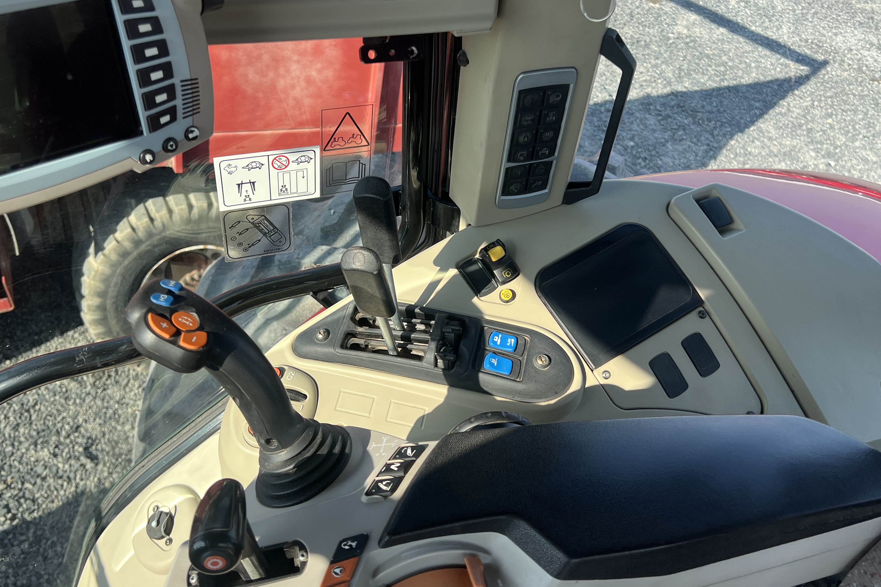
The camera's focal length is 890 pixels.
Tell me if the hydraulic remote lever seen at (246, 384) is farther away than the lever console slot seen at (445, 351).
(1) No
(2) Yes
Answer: 1
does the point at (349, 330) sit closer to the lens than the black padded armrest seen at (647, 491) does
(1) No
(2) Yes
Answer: 1
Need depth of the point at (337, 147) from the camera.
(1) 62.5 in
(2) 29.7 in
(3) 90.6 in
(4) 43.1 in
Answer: 2
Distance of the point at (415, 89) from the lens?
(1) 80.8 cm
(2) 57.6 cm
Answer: 1
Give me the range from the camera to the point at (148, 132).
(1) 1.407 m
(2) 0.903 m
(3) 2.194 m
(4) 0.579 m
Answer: 4
